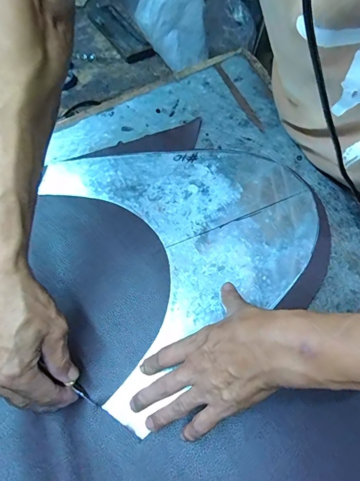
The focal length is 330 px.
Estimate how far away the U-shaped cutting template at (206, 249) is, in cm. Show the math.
Opposite edges: (140, 152), (142, 439)
Physical span: about 35.2 cm
Span in the image = sqrt((142 - 140)^2 + (439 - 152)^2) = 287 px
Distance = focal length * physical span / span in the image = 330 * 35.2 / 287 = 40.5 cm
